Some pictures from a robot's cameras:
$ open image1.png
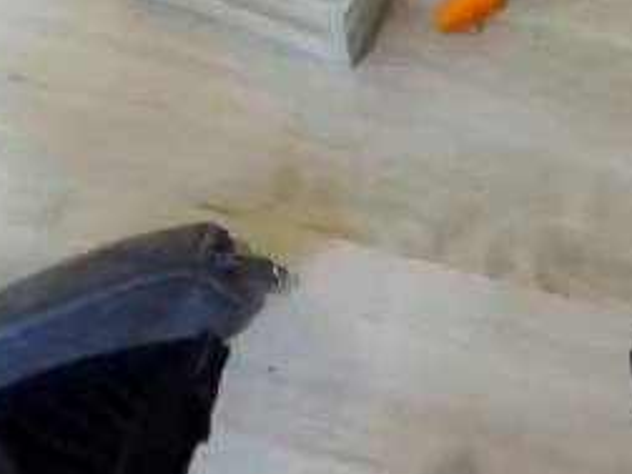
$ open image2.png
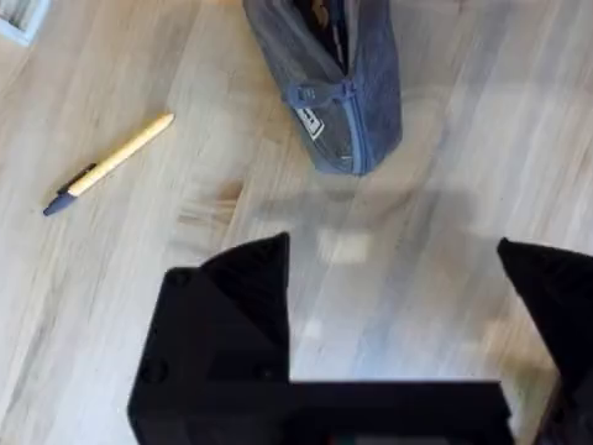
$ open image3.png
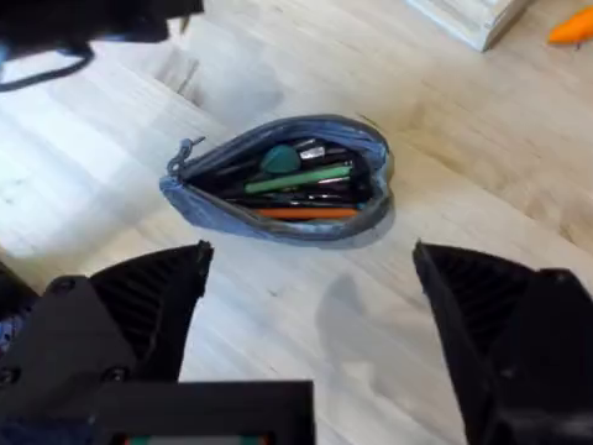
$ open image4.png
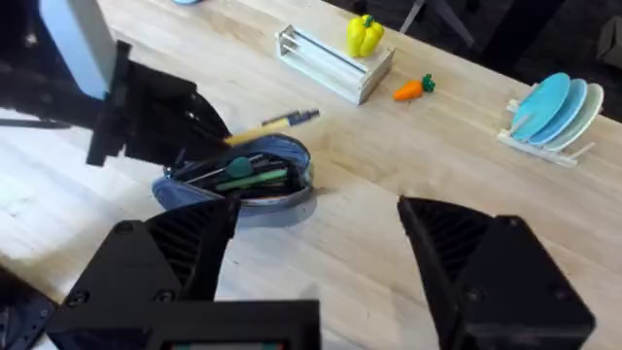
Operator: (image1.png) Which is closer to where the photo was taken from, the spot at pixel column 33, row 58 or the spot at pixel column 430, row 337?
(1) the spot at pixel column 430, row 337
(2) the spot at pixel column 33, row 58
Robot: 1
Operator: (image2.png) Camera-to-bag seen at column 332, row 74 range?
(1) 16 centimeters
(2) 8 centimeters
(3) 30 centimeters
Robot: 3
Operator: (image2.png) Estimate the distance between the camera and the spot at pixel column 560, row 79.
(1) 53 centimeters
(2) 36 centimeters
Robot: 2
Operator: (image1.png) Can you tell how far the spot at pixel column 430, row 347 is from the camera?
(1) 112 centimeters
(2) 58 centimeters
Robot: 2
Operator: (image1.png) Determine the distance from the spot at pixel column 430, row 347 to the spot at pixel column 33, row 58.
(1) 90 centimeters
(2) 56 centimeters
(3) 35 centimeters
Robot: 3
